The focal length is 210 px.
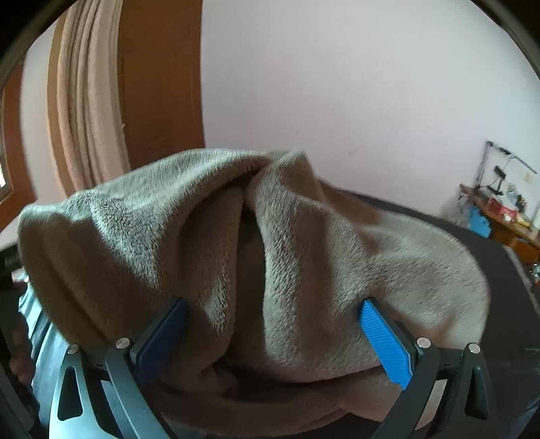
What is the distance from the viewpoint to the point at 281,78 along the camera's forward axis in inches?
41.67

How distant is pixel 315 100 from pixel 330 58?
0.312 metres

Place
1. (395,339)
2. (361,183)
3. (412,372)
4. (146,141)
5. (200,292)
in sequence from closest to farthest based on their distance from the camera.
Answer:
(412,372) → (395,339) → (200,292) → (146,141) → (361,183)

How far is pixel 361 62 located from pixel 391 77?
0.208 meters

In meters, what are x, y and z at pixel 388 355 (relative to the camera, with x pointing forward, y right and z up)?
(0.071, 0.053, -0.057)

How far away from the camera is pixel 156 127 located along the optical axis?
3.137 feet

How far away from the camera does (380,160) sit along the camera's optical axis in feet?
4.160

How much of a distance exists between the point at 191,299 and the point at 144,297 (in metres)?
0.026

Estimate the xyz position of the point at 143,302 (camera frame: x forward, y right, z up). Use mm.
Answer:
(89, -68, -38)

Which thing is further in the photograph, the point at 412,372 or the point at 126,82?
the point at 126,82

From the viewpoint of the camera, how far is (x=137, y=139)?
0.859 m

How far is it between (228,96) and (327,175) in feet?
3.009

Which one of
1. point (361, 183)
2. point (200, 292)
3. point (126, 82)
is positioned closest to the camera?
point (200, 292)

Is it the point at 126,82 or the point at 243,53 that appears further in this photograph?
the point at 243,53

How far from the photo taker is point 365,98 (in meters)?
1.013

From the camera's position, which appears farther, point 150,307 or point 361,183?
point 361,183

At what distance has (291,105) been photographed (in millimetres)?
1175

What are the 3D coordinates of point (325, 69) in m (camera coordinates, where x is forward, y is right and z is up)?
(0.956, 0.319, 0.974)

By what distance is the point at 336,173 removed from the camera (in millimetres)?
1425

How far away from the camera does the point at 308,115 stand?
3.921 feet

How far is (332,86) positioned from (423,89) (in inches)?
24.55

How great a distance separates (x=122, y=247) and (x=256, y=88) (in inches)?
55.28

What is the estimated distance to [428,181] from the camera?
1.238 meters
